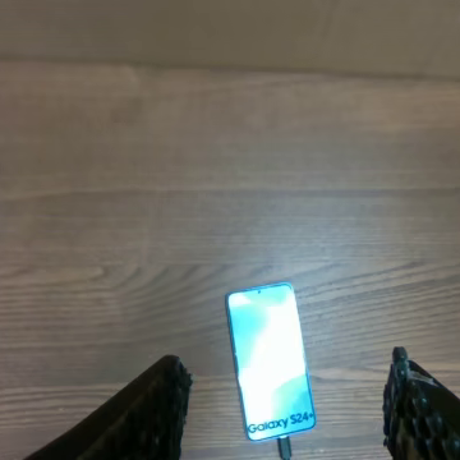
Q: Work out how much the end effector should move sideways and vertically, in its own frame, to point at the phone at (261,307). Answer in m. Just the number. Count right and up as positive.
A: [-0.035, -0.209]
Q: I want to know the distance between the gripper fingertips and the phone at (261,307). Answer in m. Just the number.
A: 0.374
